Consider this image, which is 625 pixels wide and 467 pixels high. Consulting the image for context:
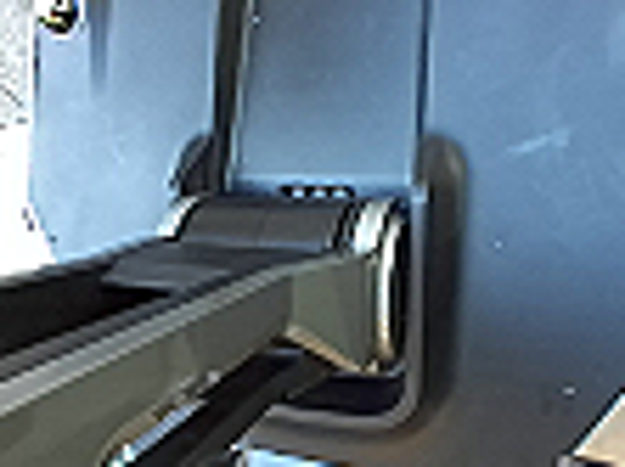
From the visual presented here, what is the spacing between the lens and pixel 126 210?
508 mm

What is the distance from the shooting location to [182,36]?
49.0cm

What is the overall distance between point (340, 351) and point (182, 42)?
34.6 centimetres

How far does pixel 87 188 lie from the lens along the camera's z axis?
1.731ft

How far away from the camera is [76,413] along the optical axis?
0.145 metres

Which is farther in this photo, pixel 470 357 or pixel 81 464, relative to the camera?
pixel 470 357

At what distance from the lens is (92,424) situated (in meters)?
0.149

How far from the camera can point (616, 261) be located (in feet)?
1.124

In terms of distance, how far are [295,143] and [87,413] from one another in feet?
1.149

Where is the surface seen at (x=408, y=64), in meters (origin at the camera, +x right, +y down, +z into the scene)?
(0.081, -0.143, 0.427)

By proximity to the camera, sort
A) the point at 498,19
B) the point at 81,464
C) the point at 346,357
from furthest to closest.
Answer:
the point at 498,19
the point at 346,357
the point at 81,464

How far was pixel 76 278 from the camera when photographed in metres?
0.257

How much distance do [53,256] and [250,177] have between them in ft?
0.739

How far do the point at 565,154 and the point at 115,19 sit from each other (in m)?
0.435

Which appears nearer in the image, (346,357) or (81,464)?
(81,464)

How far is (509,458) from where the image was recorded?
359 millimetres

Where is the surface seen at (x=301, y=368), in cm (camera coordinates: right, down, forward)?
(-0.6, 7.3, 27.4)

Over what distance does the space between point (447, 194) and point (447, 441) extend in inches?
7.26

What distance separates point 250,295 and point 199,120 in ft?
1.000

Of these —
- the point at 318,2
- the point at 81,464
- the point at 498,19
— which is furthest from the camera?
the point at 318,2

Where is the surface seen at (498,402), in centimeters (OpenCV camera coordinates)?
(13.5, 12.3, 36.2)

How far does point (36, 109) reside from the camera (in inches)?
21.41

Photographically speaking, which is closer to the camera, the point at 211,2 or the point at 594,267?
the point at 594,267
